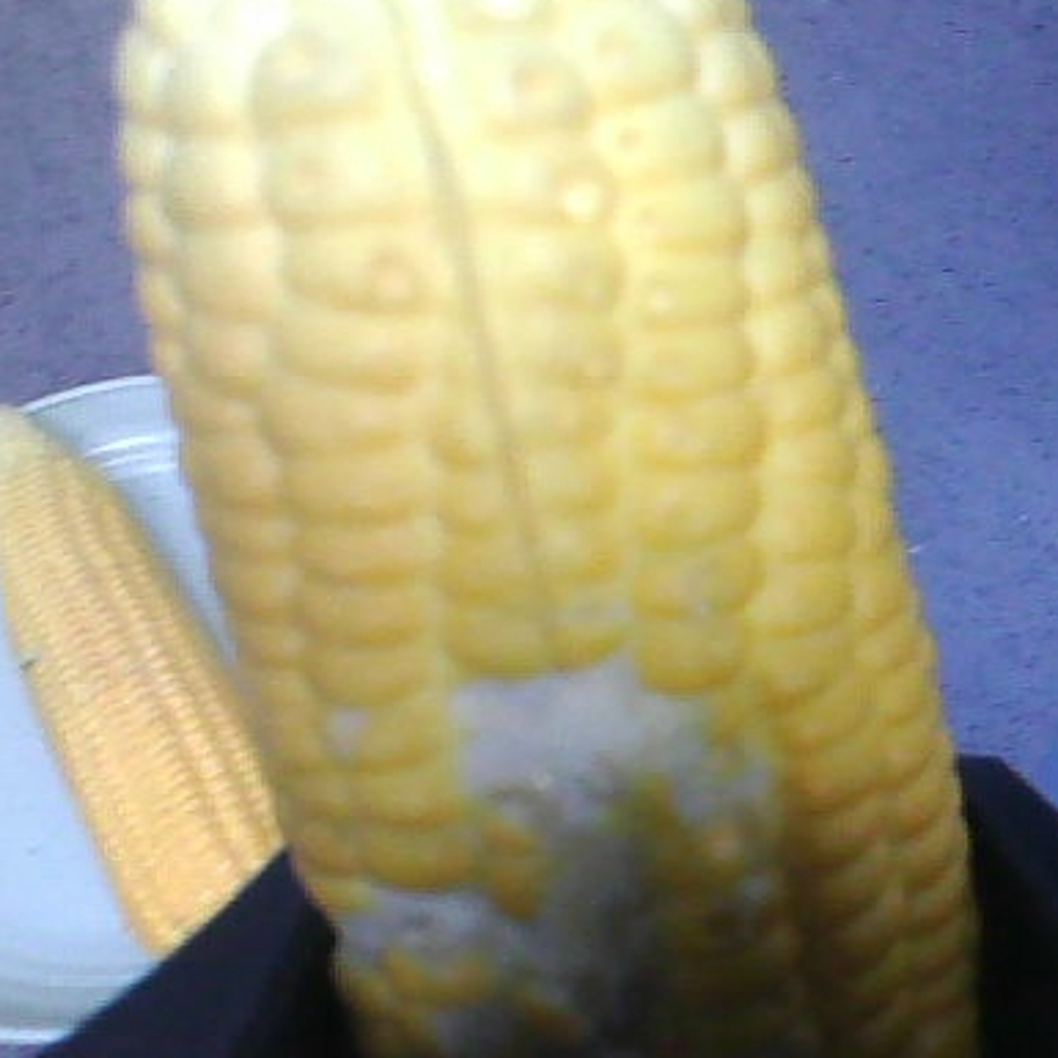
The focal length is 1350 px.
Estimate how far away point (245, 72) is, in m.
0.075
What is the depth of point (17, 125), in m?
0.516
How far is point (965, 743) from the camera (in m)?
0.415
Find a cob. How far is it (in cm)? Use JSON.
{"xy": [501, 347], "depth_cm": 7.6}
